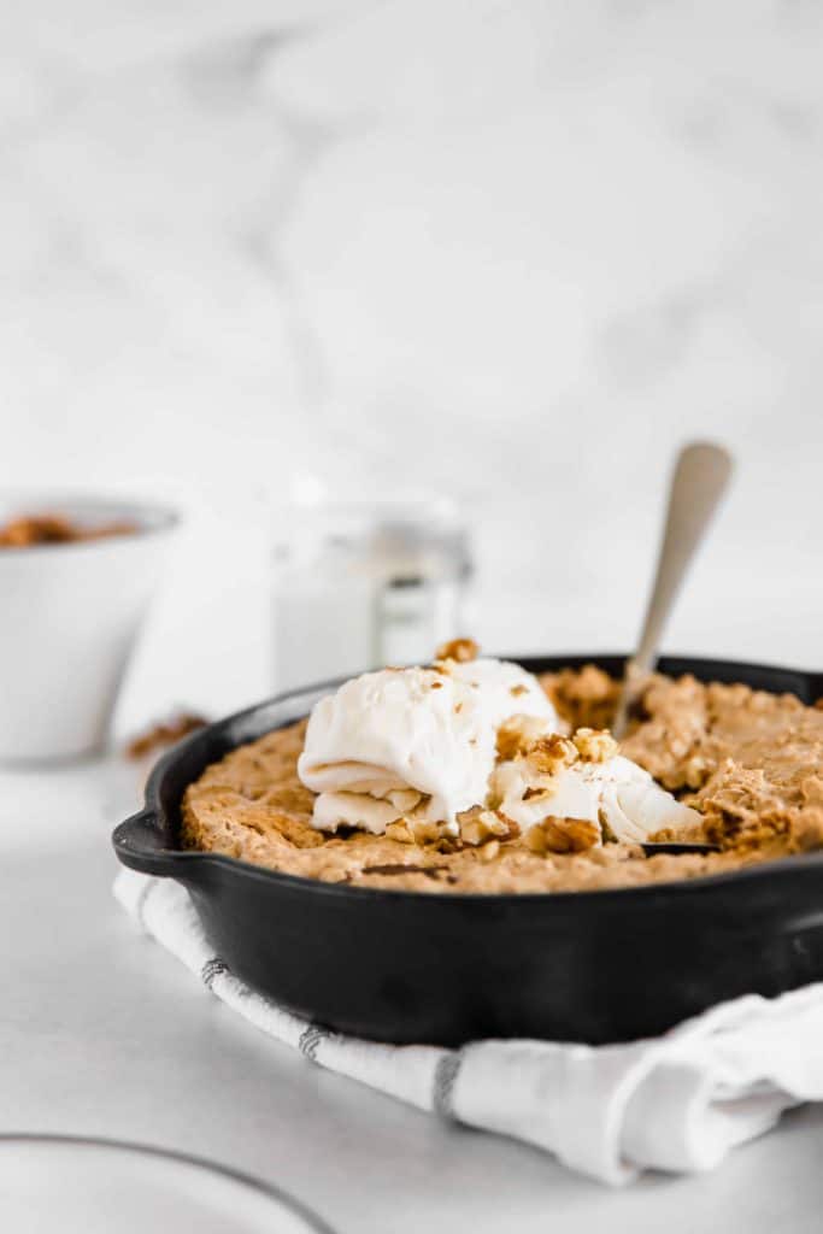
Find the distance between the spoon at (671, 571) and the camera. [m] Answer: Approximately 0.844 meters
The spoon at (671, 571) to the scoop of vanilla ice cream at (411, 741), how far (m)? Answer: Approximately 0.178 meters
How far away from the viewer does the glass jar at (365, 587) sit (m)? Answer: Approximately 0.935 meters
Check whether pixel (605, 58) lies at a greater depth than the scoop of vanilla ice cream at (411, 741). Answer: Yes
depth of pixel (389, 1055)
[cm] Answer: Approximately 64.8 centimeters
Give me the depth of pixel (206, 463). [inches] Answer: Approximately 43.5 inches
